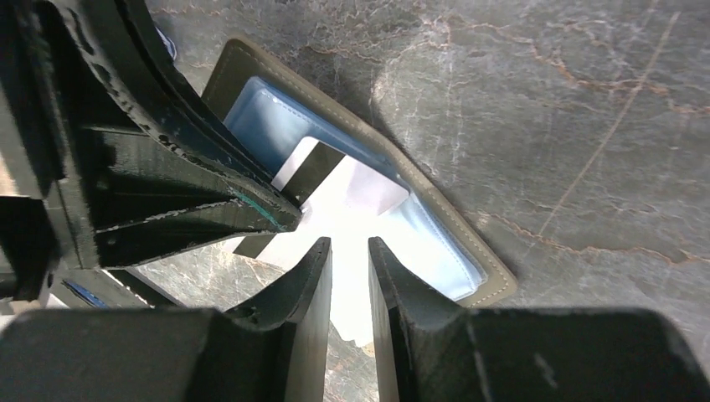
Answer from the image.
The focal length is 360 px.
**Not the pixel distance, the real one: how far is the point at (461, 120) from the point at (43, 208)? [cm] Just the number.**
14.9

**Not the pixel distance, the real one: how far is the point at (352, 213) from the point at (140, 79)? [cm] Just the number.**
9.9

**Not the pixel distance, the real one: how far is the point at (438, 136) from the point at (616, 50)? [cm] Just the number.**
6.3

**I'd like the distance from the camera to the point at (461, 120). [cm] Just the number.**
14.1

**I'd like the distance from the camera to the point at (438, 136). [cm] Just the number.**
14.8

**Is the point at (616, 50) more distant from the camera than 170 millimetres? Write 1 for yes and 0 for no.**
0

